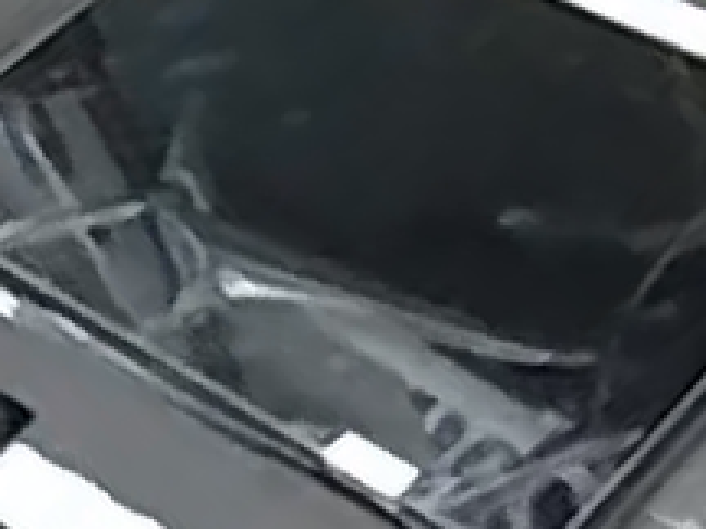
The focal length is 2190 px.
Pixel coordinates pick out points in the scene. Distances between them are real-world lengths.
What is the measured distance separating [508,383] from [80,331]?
123 mm

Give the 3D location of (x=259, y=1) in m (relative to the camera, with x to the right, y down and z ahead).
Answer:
(-0.028, -0.081, 0.679)

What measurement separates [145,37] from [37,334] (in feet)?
0.373

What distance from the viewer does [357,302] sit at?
0.581m

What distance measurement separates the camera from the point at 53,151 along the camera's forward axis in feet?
2.138

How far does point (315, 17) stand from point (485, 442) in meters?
0.181

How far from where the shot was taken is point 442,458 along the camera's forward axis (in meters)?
0.541

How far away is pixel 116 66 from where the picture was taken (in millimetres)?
669

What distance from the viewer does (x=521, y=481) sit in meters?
0.533

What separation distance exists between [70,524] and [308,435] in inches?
2.58

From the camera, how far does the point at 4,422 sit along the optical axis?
0.595 meters

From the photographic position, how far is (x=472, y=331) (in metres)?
0.562

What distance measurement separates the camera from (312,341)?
0.576 meters

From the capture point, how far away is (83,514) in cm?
57.1

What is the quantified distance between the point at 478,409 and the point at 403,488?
2.7 cm

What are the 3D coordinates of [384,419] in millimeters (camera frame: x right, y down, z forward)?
(8, 39, 553)

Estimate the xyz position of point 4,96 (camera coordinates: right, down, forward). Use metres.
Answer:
(-0.102, -0.050, 0.667)
